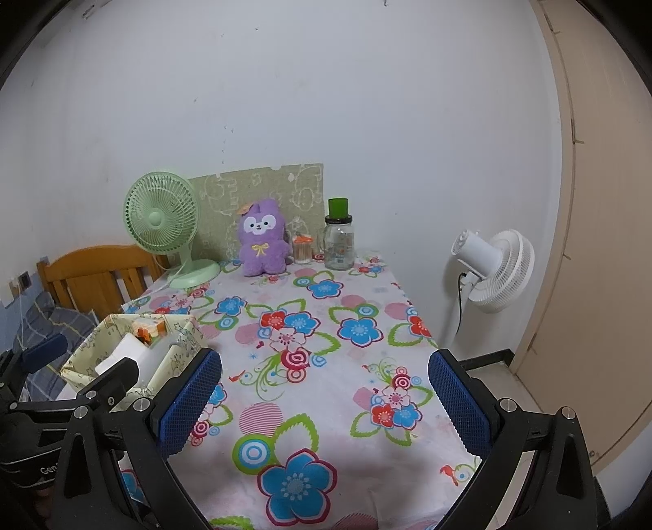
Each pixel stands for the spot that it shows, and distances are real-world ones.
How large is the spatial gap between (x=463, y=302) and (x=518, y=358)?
2.535 feet

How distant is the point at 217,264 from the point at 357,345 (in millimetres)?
516

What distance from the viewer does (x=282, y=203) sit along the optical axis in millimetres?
730

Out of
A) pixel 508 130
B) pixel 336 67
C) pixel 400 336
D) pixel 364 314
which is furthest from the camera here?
pixel 508 130

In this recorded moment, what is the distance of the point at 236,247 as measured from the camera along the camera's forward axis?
0.777 m

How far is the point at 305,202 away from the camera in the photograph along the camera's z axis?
733 millimetres

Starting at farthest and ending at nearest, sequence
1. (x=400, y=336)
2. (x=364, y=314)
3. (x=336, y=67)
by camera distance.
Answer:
1. (x=336, y=67)
2. (x=364, y=314)
3. (x=400, y=336)

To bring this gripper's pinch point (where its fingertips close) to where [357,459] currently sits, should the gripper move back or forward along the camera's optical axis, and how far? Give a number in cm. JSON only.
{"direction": "forward", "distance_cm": 9.5}

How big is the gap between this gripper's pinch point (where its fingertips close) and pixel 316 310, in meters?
0.375

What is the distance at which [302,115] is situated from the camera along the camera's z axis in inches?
24.15

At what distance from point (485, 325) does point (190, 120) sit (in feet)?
4.728

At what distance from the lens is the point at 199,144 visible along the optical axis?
0.621 meters

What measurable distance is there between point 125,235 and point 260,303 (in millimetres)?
653

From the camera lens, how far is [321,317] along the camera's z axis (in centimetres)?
47.9

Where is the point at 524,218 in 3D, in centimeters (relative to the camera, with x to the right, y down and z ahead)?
(83.5, -25.4, 77.5)

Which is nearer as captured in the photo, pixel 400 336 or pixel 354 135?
pixel 400 336

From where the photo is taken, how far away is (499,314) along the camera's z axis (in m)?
0.984

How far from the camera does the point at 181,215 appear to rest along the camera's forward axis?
518mm

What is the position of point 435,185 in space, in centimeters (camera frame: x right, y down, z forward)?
(36.5, -30.6, 72.2)

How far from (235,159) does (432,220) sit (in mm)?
659

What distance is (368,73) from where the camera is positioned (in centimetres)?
55.6

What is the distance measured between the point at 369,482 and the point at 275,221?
2.067 ft

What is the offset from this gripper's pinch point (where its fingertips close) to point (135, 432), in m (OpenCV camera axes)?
(-0.057, 0.008, -0.082)

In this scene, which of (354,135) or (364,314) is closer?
(364,314)

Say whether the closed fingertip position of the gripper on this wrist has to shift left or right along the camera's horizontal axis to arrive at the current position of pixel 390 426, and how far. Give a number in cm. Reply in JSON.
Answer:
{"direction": "right", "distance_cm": 7.9}

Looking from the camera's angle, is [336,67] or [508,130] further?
[508,130]

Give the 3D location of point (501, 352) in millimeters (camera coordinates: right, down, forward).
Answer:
(1010, 417, 1121)
